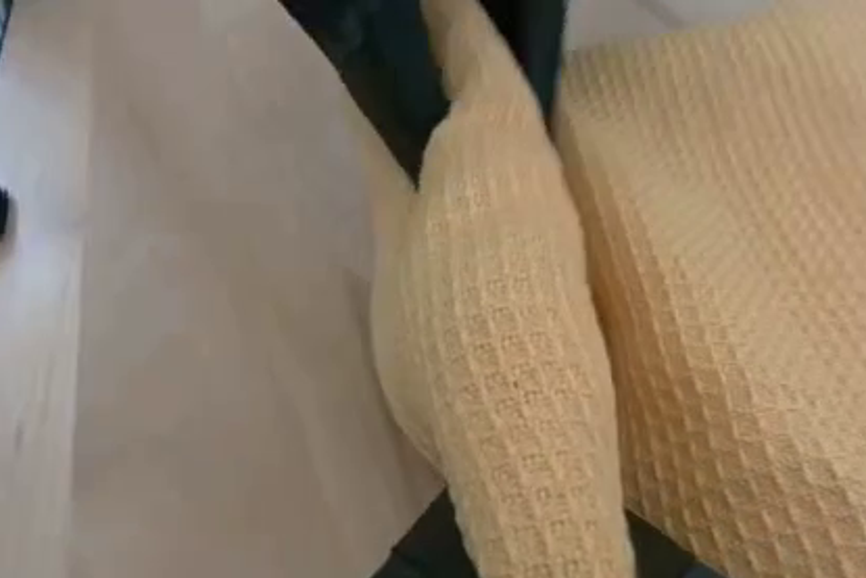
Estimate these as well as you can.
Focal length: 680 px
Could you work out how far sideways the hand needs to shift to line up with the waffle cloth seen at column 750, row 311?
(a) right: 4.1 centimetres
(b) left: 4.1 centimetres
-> a
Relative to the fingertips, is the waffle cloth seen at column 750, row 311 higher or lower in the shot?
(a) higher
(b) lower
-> a
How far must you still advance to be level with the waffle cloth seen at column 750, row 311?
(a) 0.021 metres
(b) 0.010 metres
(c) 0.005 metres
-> a
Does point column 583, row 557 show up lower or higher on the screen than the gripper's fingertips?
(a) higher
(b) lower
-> b
